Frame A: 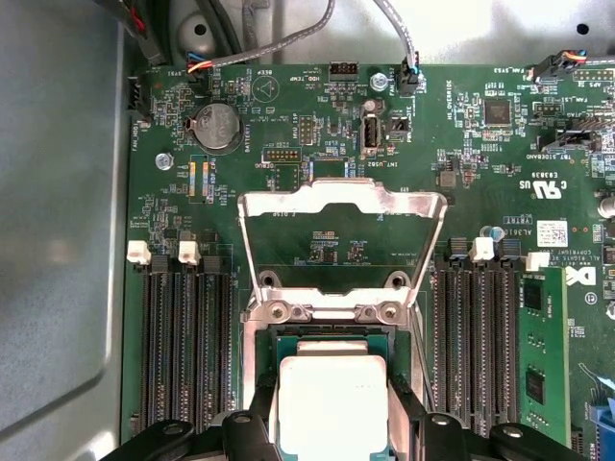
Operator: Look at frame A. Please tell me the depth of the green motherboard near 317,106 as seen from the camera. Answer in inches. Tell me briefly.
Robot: Somewhere near 6.6 in.
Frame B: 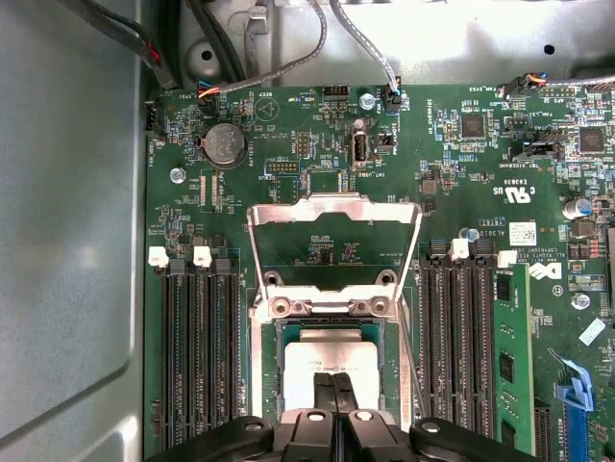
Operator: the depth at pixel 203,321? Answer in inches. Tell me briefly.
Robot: 7.2 in, roughly.
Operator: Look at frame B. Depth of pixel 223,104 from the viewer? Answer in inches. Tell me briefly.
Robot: Somewhere near 7.5 in.
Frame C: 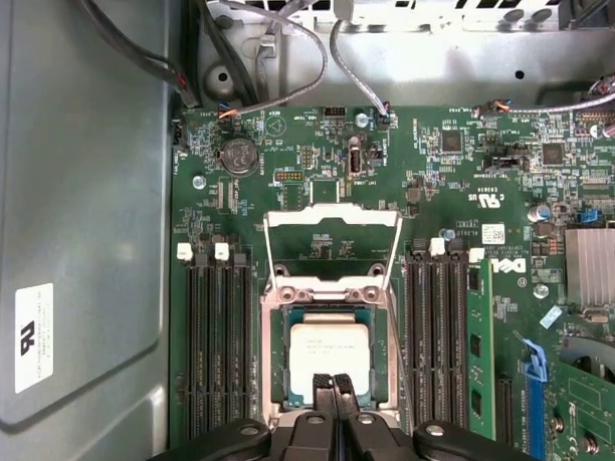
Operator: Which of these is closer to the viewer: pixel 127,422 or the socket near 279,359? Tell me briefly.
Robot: Pixel 127,422, by the look of it.
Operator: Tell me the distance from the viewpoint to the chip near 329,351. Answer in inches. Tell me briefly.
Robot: Looks like 8.5 in.
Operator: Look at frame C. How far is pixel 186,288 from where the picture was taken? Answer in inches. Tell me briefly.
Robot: Depth: 8.8 in.
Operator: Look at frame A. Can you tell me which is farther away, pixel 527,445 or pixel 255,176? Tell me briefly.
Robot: Pixel 255,176.
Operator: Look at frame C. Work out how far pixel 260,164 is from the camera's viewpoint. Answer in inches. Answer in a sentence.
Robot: That's 9.1 in.
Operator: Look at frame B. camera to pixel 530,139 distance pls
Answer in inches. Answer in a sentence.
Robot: It's 7.4 in away.
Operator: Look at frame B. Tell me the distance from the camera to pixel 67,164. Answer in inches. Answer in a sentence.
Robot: It's 5.3 in away.
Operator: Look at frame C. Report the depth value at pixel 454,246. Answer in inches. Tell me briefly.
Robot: Estimated at 8.2 in.
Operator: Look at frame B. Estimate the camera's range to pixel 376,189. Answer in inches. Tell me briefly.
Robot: Depth: 7.4 in.
